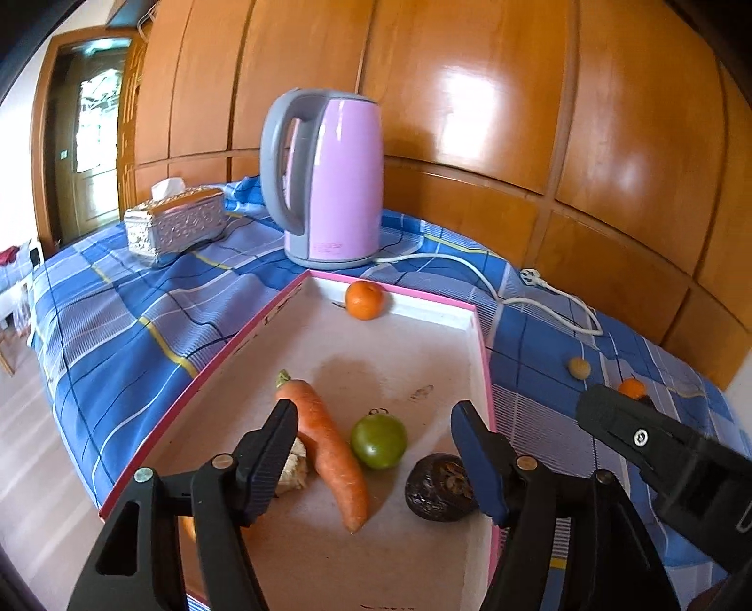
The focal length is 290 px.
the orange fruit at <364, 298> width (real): 0.038 metres
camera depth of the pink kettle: 0.339 metres
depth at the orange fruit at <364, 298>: 0.277 metres
